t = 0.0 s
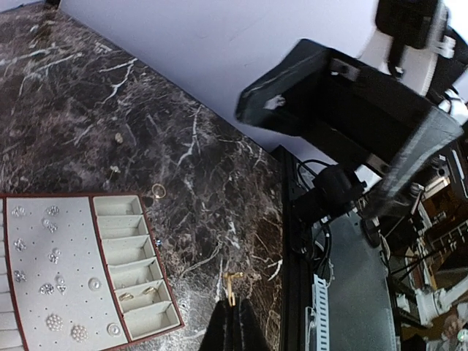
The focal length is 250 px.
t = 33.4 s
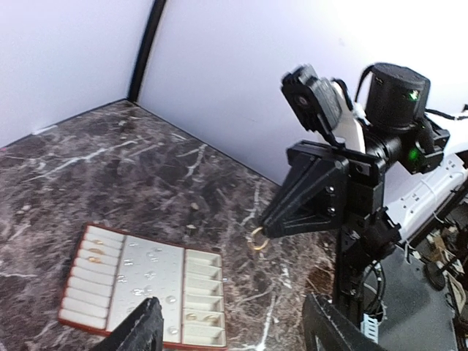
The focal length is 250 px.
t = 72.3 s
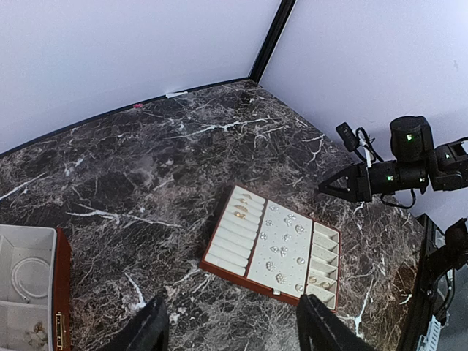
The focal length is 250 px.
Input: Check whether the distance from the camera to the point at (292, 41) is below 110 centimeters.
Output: Yes.
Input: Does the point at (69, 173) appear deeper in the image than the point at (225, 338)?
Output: Yes.
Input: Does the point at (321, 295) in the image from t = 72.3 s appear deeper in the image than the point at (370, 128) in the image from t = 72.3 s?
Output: No.
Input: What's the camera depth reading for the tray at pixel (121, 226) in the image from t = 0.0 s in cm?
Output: 24.2 centimeters.
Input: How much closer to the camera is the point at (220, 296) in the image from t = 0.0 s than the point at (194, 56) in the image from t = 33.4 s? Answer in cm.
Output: 36.4 centimeters.
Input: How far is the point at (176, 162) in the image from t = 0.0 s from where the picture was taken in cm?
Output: 37.6 centimeters.
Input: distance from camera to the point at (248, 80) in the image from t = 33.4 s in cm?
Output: 62.8 centimeters.
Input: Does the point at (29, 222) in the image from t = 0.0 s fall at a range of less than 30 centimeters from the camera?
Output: Yes.
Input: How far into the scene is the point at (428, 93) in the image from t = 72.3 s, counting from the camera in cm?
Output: 49.2 centimeters.
